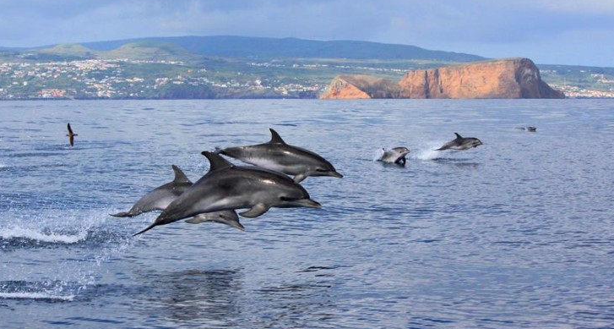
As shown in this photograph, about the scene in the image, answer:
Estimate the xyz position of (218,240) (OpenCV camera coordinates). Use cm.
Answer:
(-241, 206, 2469)

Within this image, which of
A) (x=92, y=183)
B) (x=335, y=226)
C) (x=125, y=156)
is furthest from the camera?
(x=125, y=156)

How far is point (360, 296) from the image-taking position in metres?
18.4

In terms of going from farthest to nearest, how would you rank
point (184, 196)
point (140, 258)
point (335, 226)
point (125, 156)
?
1. point (125, 156)
2. point (335, 226)
3. point (140, 258)
4. point (184, 196)

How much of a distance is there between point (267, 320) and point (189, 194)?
4.35 meters

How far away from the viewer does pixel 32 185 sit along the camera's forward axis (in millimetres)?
39183

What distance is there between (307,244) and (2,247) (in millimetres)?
8059

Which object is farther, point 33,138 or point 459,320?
point 33,138

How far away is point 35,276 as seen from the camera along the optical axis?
2055 cm

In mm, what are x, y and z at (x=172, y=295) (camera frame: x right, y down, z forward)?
(-2717, 2649, 18411)

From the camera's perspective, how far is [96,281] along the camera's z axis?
65.5 ft

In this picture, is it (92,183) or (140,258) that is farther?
(92,183)

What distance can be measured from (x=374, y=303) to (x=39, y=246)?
35.1 feet

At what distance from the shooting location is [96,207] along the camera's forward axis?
1258 inches

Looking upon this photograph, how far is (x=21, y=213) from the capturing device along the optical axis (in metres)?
30.3

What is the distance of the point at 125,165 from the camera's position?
48620mm

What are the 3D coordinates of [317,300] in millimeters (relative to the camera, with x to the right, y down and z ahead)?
(200, 2686, 17987)

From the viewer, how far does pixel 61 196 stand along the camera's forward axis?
3504 centimetres

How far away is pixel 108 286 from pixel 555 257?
10700mm

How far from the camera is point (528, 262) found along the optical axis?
21.7 metres

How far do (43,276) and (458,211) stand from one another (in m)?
15.1

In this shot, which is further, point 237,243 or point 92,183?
point 92,183

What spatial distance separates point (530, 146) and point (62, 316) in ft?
174
